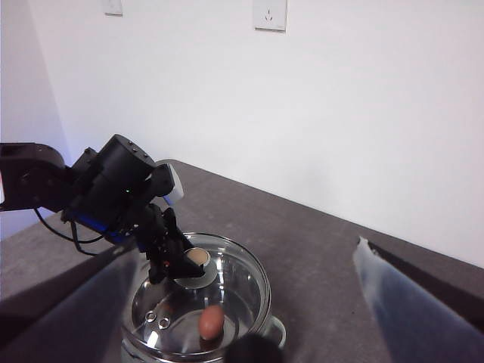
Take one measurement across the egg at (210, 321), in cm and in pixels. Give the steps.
Actual size ~ 4.1 cm
Edge pixels: (198, 320), (223, 324)
Size in pixels = sqrt((223 - 198)**2 + (324 - 320)**2) = 25 px
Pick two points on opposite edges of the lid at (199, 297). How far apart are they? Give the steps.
Actual size ~ 23.3 cm
Edge pixels: (134, 344), (256, 258)
Size in pixels = sqrt((256 - 134)**2 + (344 - 258)**2) = 149 px
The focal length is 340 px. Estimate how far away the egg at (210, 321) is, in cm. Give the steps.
Distance from the camera = focal length * actual size / size in pixels = 340 * 4.1 / 25 = 55.8 cm
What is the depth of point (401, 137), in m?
0.766
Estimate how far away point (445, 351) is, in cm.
8.0
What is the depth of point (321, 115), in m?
0.848
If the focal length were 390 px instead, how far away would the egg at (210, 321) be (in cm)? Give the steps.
Distance from the camera = focal length * actual size / size in pixels = 390 * 4.1 / 25 = 64.0 cm
